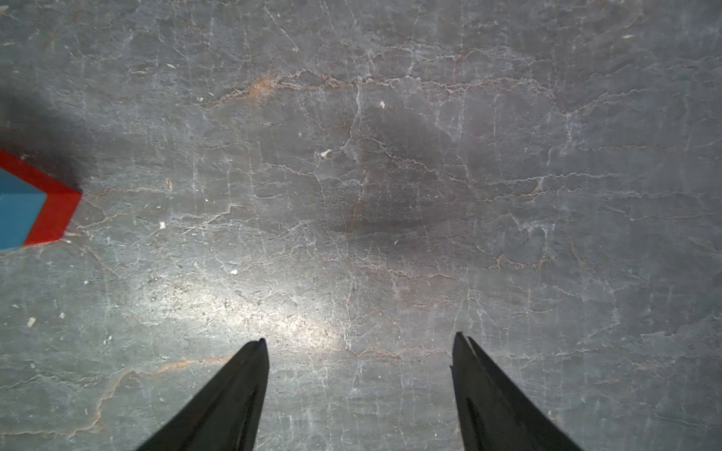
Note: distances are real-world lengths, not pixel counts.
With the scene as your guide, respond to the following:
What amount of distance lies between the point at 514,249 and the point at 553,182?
55mm

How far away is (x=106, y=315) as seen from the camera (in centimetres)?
17.4

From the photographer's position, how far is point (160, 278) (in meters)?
0.175

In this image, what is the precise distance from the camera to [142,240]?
167 millimetres

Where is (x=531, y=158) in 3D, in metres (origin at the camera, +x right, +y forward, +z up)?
(0.130, 0.187, 0.041)

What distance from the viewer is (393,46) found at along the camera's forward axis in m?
0.165

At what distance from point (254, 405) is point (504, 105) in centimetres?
21.7

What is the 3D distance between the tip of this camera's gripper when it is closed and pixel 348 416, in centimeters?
15.4

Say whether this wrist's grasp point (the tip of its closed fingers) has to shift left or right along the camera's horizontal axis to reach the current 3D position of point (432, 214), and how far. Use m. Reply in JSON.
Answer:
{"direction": "right", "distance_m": 0.057}

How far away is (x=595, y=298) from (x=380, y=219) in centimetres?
18.1

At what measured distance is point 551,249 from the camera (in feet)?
0.641

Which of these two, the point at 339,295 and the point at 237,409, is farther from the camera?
the point at 339,295

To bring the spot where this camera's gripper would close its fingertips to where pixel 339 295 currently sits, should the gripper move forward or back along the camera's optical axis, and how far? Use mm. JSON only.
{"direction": "forward", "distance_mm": 98}

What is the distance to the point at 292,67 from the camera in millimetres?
159

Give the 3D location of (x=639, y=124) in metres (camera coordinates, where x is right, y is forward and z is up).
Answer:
(0.207, 0.183, 0.063)

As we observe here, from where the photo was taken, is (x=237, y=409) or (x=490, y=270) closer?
(x=237, y=409)

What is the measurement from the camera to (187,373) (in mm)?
194

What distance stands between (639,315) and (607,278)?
3.9cm

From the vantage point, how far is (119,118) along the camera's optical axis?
150 millimetres

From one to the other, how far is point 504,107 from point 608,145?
84 mm

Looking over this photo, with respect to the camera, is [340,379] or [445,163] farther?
[340,379]

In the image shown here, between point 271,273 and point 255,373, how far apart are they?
0.329 feet

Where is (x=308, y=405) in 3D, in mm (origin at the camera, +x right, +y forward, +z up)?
(-39, 206, -142)

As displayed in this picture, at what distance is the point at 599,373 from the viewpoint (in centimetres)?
20.6

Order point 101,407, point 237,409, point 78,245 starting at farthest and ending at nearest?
point 101,407 → point 78,245 → point 237,409

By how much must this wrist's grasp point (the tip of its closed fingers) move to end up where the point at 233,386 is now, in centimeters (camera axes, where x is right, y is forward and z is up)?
(-3.7, -2.0, 0.4)

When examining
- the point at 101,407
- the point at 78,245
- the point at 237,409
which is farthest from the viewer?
the point at 101,407
